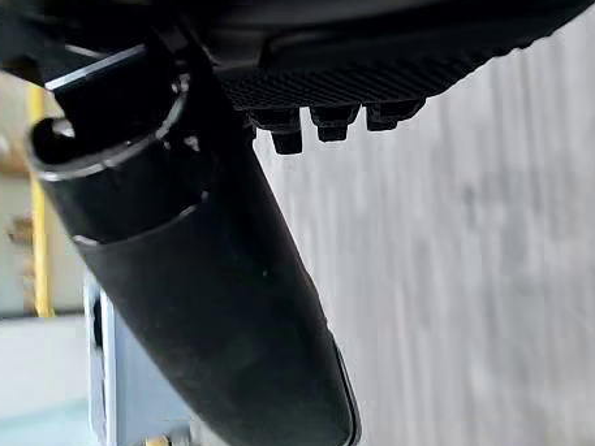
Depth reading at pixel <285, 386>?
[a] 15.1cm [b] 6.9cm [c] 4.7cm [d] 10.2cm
[b]
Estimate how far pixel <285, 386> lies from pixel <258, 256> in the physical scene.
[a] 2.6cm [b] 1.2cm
[a]
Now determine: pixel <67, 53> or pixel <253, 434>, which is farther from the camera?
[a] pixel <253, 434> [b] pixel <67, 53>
[a]
